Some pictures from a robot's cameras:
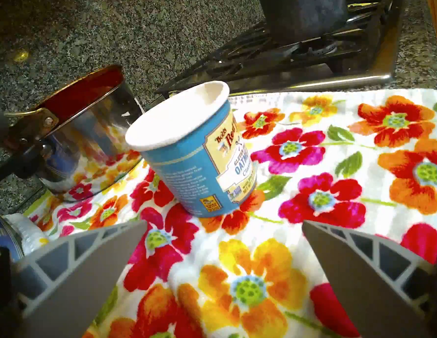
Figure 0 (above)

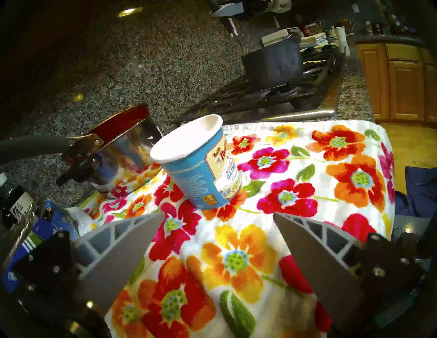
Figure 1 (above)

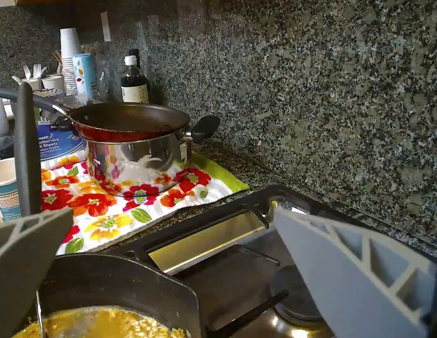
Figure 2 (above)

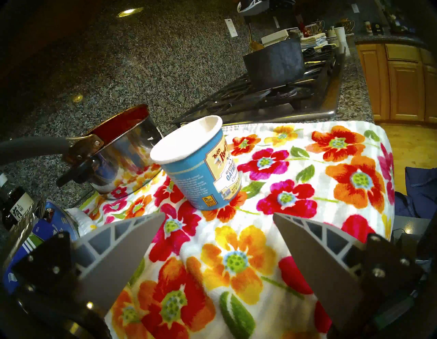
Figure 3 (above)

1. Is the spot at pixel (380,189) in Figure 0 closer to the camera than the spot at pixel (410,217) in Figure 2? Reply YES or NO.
YES
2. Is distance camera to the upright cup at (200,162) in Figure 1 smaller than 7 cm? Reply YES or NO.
NO
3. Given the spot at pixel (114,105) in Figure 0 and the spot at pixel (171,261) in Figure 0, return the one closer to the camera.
spot at pixel (171,261) in Figure 0
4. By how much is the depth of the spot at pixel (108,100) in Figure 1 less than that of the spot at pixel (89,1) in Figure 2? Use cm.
61.9
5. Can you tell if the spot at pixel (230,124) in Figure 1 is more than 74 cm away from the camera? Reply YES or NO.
NO
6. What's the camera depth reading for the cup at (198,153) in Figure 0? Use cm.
15.3
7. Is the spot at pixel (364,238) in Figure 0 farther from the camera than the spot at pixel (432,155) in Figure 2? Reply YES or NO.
NO
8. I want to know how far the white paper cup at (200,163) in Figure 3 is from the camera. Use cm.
15.2
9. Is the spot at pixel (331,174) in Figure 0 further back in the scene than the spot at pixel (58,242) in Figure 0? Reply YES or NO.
YES
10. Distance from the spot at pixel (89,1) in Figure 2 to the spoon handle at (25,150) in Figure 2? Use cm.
121.4
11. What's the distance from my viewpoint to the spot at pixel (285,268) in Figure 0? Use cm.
13.3
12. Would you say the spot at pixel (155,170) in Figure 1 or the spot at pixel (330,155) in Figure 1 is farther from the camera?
spot at pixel (155,170) in Figure 1
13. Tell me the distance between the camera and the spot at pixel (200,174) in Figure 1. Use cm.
15.8
